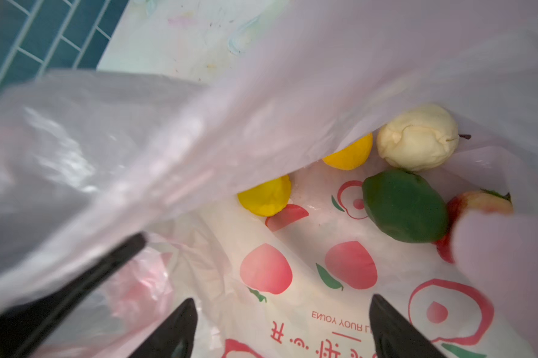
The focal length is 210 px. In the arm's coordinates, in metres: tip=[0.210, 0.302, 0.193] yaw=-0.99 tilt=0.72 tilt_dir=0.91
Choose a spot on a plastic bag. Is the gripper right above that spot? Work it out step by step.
Plastic bag: pixel (298, 283)
Where the gripper would land: (316, 260)
Gap right in the image ≈ -0.023 m
Gap up in the image ≈ -0.027 m
Image right, in the arm's axes = (cos(yaw), sin(yaw)) = (cos(-0.99), sin(-0.99)) = (0.549, -0.836)
Image up, in the arm's axes = (-sin(yaw), cos(yaw)) = (0.836, 0.549)
Move = gap right × image right + gap up × image up = -0.023 × (0.549, -0.836) + (-0.027) × (0.836, 0.549) = (-0.035, 0.004) m
Target = tip + move = (0.210, 0.302) + (-0.035, 0.004) = (0.175, 0.306) m
Length of the move = √((-0.035)² + 0.004²) = 0.035 m
Lined up (within 0.02 m)? 0.035 ≥ 0.02, so no
